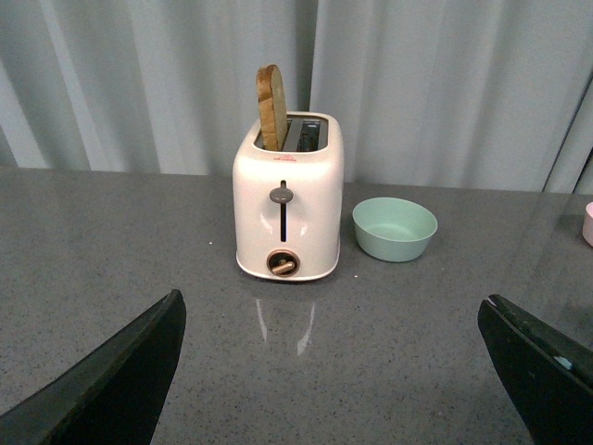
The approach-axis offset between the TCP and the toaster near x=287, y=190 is 0.274 metres.
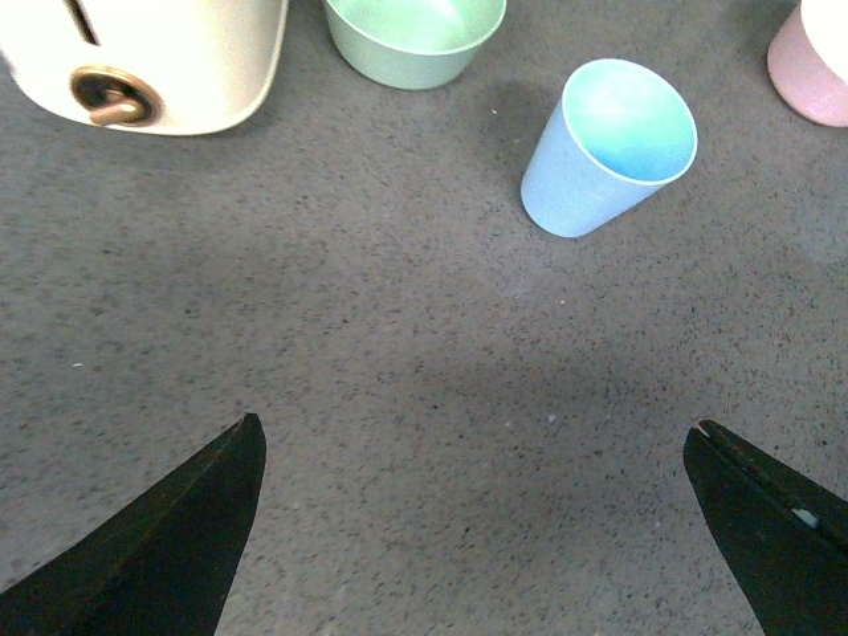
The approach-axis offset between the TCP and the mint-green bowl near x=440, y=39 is 0.341 metres.
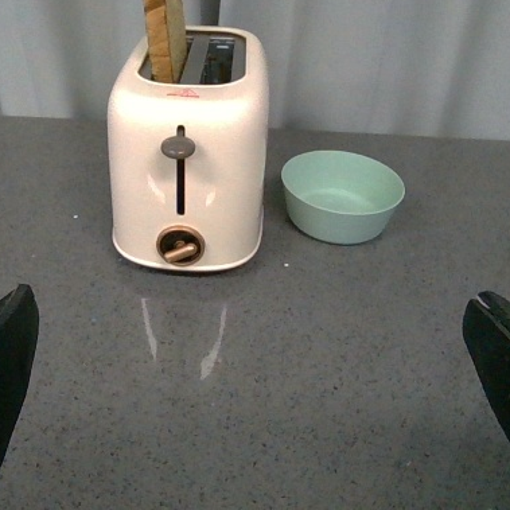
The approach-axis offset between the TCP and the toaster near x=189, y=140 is 0.274 metres.
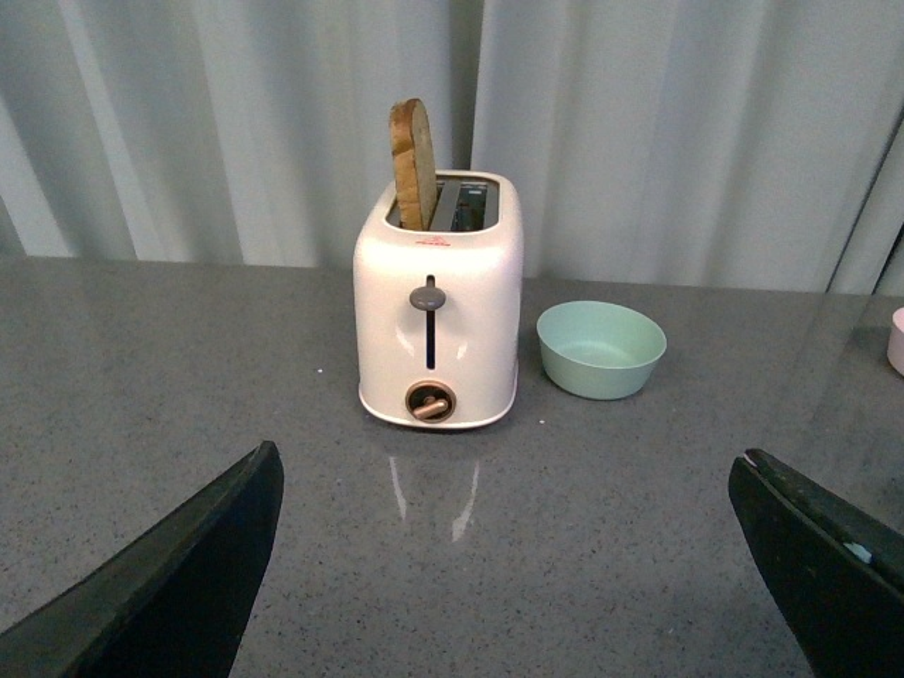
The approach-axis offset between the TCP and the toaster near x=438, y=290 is 0.270 metres.
